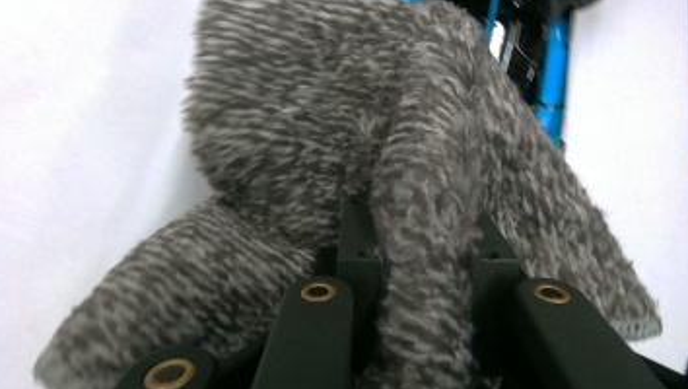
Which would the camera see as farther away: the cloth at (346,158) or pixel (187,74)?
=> Pixel (187,74)
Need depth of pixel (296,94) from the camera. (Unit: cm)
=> ~9.7 centimetres
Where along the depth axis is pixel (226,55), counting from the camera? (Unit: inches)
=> ~3.8 inches
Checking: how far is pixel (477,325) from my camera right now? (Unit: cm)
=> ~7.3 centimetres
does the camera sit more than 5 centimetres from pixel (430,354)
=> Yes
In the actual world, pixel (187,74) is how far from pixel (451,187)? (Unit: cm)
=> ~11.6 centimetres
